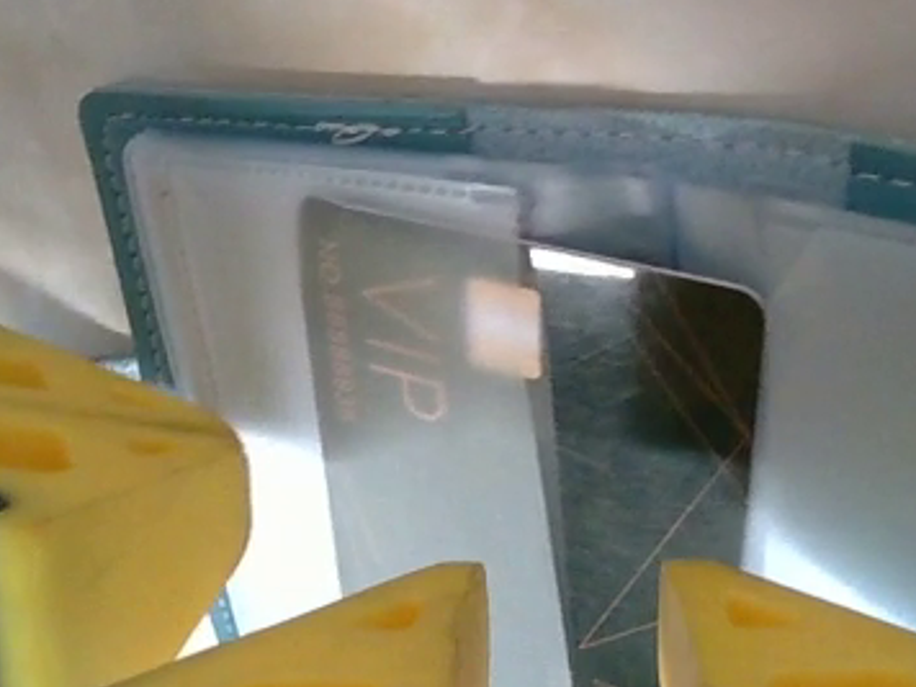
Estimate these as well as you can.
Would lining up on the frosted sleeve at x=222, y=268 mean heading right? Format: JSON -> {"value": false}
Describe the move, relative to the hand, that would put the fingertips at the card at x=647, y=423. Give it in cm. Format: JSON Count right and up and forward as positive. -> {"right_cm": 0.8, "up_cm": 0.7, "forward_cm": 1.9}
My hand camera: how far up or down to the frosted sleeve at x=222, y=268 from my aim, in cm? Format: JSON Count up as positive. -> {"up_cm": 1.1}
